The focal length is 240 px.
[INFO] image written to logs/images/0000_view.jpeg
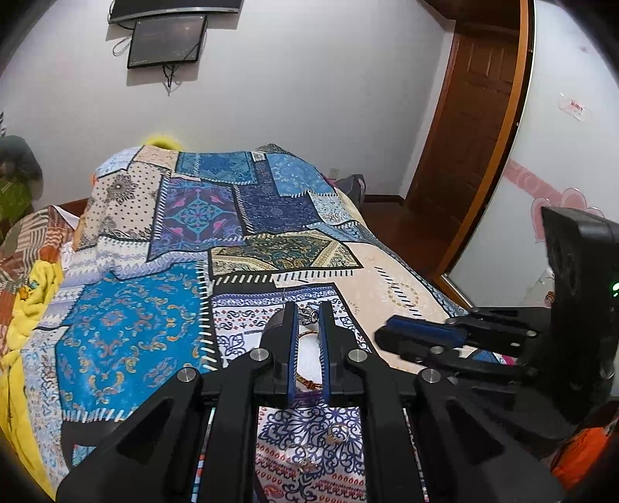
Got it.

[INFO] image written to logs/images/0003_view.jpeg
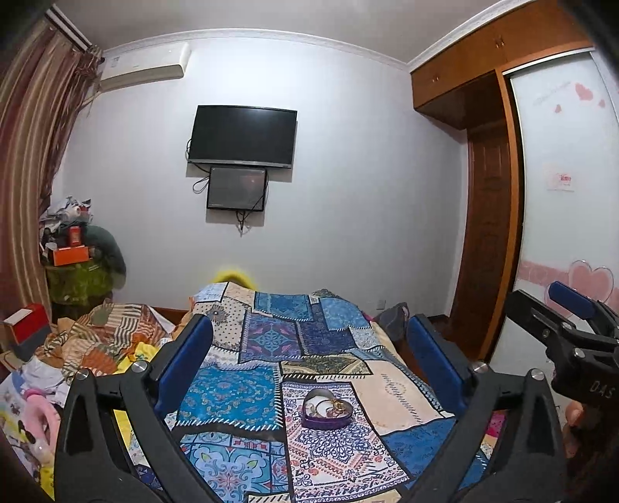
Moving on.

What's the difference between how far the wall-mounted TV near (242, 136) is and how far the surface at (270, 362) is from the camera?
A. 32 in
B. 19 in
A.
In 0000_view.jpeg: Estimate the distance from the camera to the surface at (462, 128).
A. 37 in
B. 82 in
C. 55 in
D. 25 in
C.
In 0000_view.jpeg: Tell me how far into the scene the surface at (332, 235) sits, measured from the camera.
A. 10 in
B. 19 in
B.
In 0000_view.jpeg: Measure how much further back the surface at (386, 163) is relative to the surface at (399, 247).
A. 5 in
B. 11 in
B.
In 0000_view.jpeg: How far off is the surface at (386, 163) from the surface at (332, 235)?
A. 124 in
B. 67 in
B.
